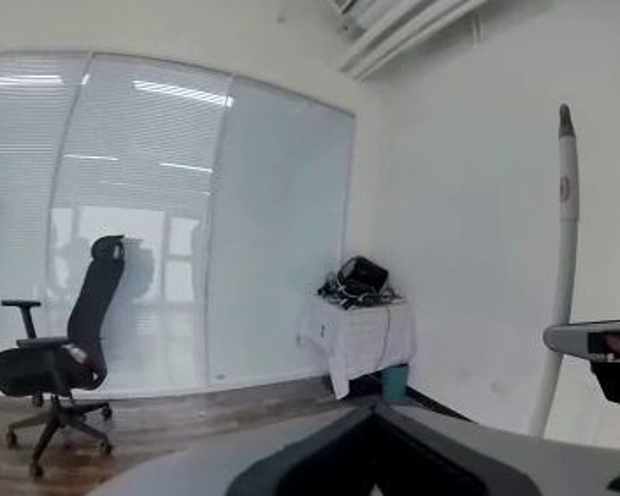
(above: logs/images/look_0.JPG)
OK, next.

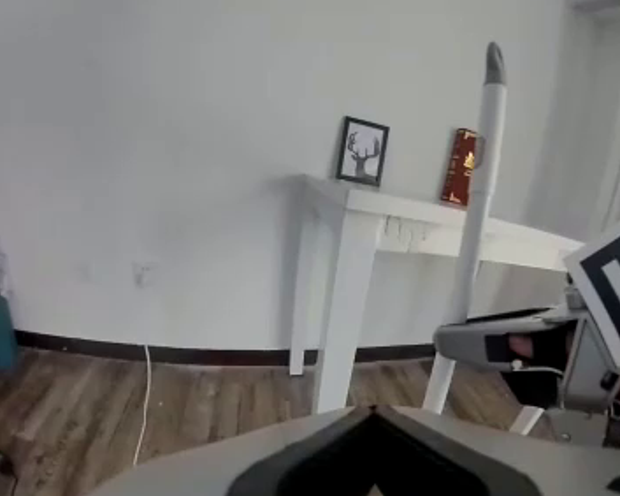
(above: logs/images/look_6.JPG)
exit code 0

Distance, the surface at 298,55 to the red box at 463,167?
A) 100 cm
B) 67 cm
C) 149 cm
B
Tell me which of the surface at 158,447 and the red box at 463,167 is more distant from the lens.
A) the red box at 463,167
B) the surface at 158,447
A
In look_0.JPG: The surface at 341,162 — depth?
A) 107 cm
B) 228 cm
B
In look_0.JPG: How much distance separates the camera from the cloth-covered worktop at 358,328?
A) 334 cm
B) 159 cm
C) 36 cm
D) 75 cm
B
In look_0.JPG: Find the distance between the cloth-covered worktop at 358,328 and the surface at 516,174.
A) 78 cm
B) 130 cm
B
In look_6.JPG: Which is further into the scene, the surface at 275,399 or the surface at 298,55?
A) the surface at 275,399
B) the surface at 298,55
A
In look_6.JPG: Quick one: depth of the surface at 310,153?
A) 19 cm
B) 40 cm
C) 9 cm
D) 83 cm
D
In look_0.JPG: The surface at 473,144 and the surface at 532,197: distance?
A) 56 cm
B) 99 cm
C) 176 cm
A
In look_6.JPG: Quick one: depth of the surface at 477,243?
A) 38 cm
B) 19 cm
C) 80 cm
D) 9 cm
B
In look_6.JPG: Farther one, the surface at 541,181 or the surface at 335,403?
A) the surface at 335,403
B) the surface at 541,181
B
